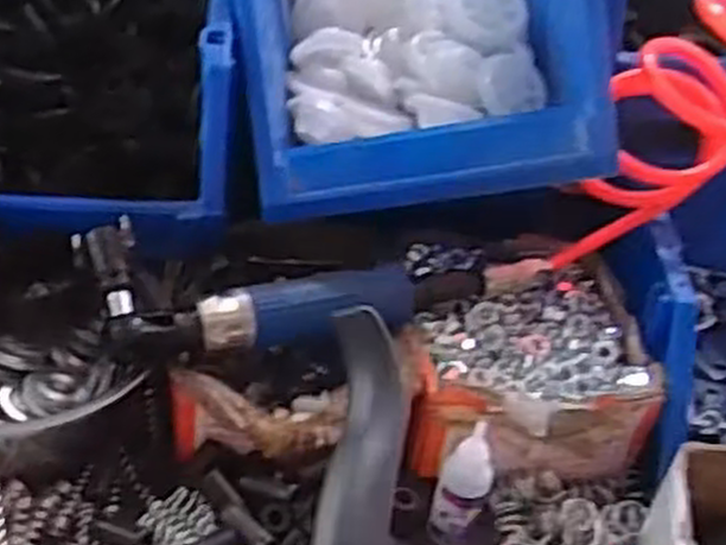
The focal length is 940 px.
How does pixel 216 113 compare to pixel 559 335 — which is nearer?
pixel 216 113

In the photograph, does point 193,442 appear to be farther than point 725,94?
No

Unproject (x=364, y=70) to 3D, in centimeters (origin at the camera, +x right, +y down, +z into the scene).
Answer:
(-0.1, -13.3, 63.6)

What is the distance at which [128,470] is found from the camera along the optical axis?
51.1 cm

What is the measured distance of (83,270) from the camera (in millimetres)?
514

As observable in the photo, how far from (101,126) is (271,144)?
0.447 feet

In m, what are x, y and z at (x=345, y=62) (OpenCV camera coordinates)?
(-0.013, -0.140, 0.638)

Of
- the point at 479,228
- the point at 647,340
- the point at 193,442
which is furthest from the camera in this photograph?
the point at 479,228

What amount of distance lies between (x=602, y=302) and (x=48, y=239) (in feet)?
1.111

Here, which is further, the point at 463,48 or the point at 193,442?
the point at 463,48

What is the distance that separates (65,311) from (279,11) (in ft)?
0.803

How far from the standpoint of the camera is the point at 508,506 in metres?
0.537

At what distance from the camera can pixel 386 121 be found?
61.4cm

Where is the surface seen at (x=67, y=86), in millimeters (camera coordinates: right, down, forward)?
(-195, -124, 602)

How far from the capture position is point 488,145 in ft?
1.765

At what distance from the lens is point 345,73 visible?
2.081 feet

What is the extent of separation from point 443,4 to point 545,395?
27.3 centimetres

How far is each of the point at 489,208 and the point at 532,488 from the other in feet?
0.651

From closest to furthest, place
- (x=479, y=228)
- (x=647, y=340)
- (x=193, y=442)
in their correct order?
(x=193, y=442), (x=647, y=340), (x=479, y=228)

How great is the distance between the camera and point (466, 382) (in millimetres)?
530

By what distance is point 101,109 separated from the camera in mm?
607

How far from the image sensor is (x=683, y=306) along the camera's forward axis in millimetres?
542

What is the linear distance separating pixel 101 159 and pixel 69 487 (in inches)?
8.90
